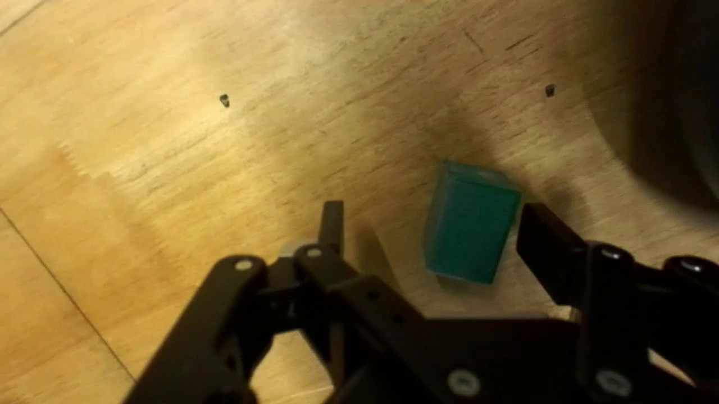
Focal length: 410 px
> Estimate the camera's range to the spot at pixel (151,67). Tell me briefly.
The spot at pixel (151,67) sits 6.9 in from the camera.
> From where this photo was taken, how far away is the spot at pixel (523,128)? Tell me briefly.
The camera is separated from the spot at pixel (523,128) by 6.4 in.
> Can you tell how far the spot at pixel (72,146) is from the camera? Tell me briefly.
The distance from the camera to the spot at pixel (72,146) is 7.5 in.
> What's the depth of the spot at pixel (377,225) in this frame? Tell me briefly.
Relative to the camera, the spot at pixel (377,225) sits at a depth of 7.2 in.
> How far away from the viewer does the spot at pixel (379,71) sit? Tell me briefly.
Measured from the camera, the spot at pixel (379,71) is 6.5 in away.
